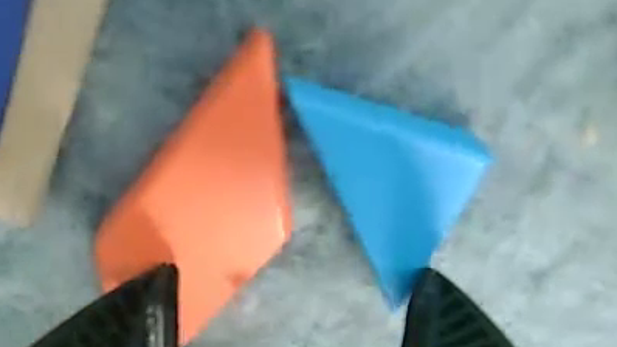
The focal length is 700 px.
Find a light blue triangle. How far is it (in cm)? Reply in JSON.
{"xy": [392, 171], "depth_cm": 10.9}
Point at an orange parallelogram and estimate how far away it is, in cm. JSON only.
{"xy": [205, 197], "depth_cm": 11.3}
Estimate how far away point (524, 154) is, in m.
0.12
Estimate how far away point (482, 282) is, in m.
0.13
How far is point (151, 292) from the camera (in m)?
0.11
